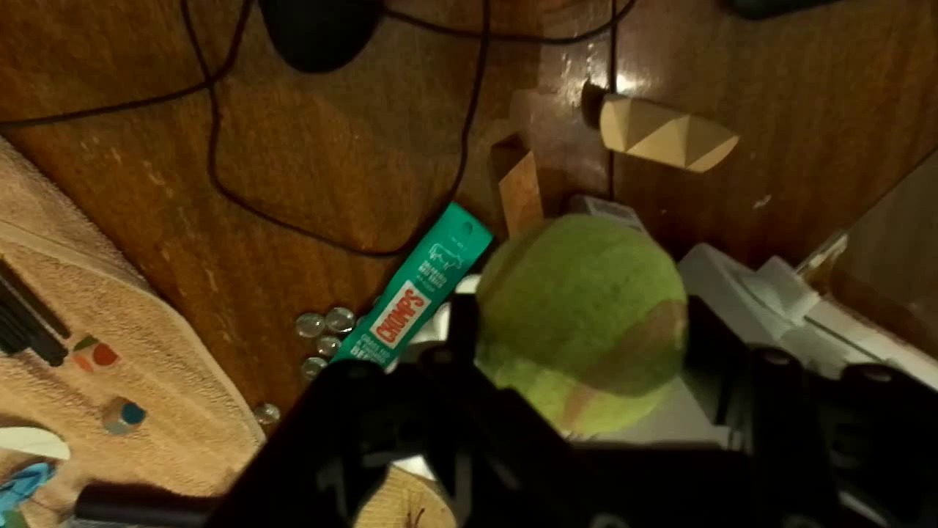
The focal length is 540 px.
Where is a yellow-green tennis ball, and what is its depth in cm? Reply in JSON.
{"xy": [578, 307], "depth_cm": 13.6}
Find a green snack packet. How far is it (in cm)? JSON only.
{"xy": [414, 293], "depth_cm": 32.7}
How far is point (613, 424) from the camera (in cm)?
14.4
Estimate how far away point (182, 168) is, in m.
0.306
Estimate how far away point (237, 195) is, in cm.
31.5
